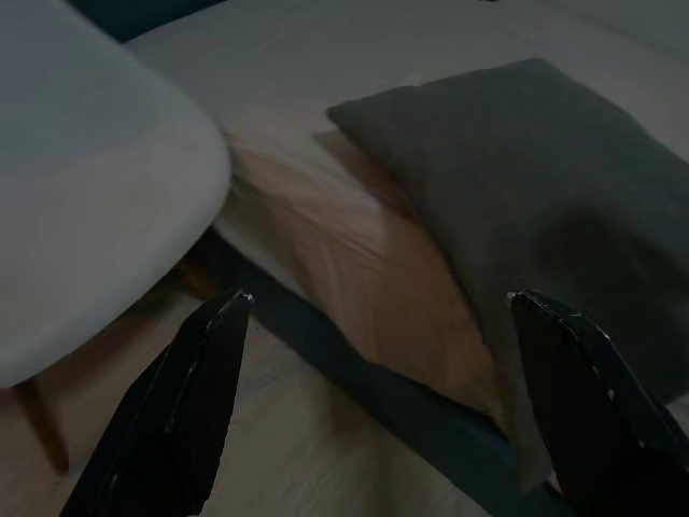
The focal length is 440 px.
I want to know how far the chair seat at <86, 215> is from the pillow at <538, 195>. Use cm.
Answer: 42.5 cm
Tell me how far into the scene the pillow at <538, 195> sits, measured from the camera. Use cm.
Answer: 33.4 cm
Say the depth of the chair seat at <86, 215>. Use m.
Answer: 0.443 m
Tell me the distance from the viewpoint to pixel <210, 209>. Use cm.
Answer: 48.7 cm
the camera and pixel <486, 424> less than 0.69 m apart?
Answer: Yep
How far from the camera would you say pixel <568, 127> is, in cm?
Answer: 37.9 cm
